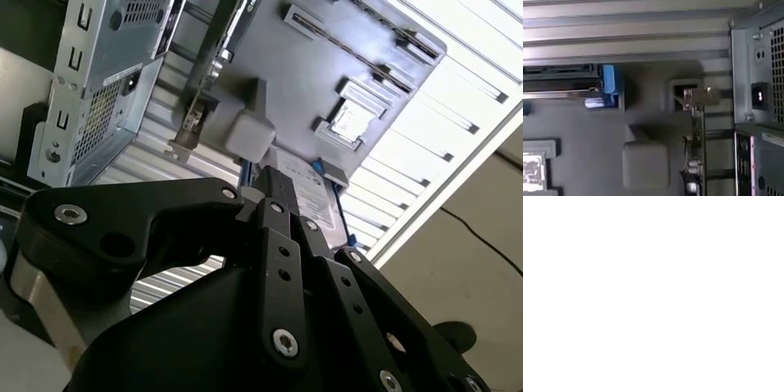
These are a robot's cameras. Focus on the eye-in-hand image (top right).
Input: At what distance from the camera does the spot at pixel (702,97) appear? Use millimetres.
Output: 258
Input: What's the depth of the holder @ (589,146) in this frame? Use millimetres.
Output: 367
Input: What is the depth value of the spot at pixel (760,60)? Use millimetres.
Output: 349
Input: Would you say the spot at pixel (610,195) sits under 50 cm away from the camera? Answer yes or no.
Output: yes
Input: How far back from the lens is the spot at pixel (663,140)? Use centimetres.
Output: 37.4
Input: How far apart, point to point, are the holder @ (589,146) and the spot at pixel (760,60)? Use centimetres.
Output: 17.5
